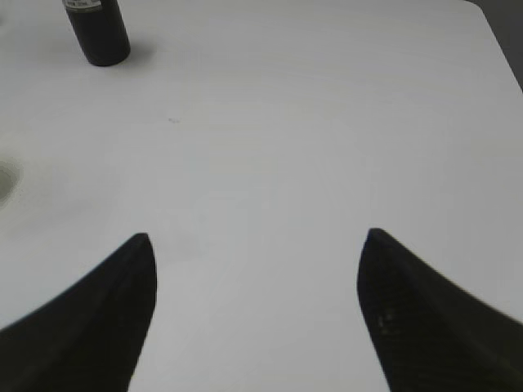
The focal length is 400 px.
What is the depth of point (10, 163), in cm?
41.3
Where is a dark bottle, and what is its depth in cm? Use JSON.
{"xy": [99, 31], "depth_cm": 47.1}
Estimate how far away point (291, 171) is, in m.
0.40
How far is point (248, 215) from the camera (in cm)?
37.1
